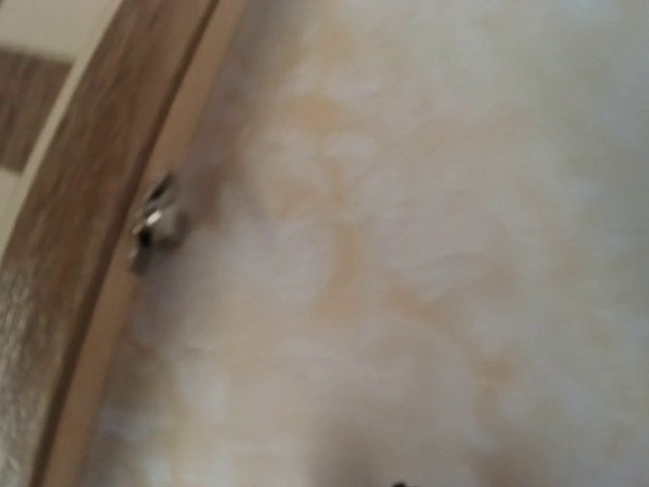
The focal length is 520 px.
**Work out how far the surface at (57, 191) is from the camera's viewpoint. (Unit: centimeters) Number only.**
10.4

**Work out how far the surface at (34, 211) is from the camera's viewpoint. (Unit: centimeters) Number only.**
10.2

**Work out how far the surface at (601, 145) is from the camera's viewpoint. (Unit: centimeters) Number only.**
14.0

